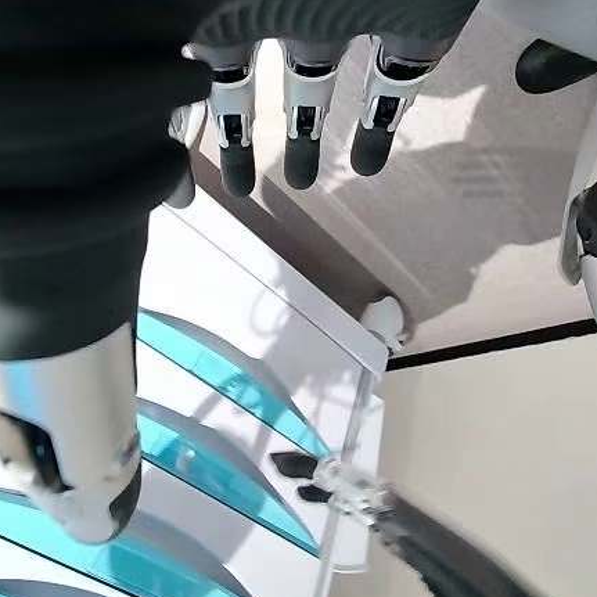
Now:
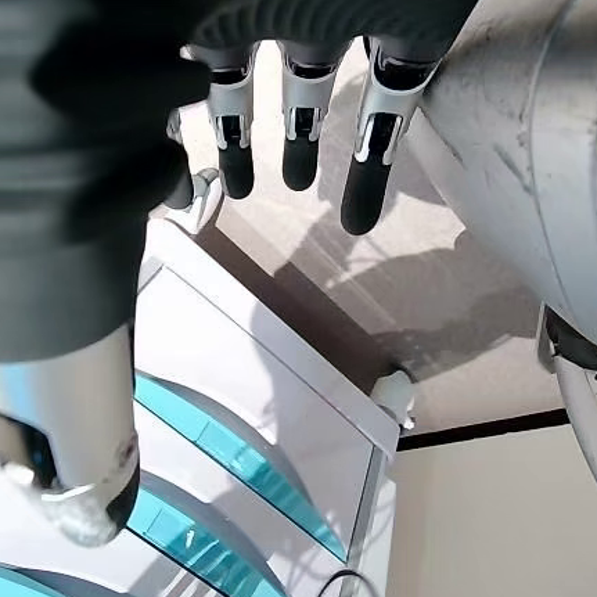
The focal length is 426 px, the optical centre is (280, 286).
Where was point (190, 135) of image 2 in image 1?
hidden
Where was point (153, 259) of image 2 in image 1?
hidden
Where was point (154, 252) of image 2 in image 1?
hidden
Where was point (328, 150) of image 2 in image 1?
hidden
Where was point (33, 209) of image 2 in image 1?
on the gripper
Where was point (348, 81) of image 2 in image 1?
out of view
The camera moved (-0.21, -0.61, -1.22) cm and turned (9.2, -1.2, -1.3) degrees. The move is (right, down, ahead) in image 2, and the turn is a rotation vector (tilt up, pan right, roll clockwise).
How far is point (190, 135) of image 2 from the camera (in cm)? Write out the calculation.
Match in image 1: hidden, so can't triangulate
Depth by eye ≈ 80.6 cm
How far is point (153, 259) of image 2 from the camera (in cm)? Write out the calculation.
Match in image 1: hidden, so can't triangulate
Depth by eye ≈ 64.6 cm
